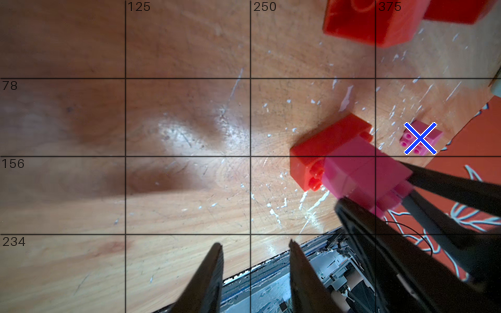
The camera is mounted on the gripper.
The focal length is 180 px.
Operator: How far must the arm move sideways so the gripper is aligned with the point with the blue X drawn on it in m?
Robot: Right 0.215 m.
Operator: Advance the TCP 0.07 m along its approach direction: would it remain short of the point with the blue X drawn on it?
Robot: Yes.
